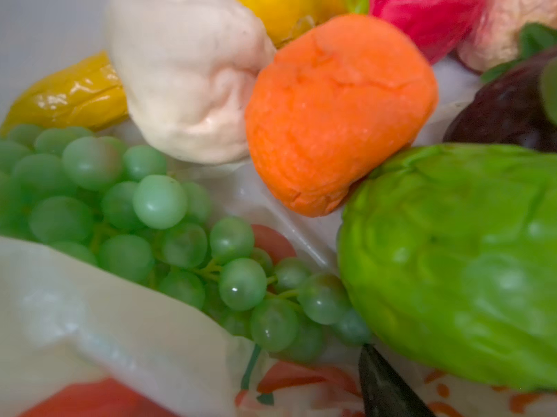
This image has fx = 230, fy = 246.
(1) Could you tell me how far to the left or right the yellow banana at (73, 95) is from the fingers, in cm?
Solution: left: 11.3 cm
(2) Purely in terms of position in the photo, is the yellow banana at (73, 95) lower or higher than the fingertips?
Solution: higher
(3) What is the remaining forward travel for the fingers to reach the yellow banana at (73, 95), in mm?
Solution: 79 mm
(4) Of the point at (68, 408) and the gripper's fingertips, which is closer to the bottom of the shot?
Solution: the point at (68, 408)
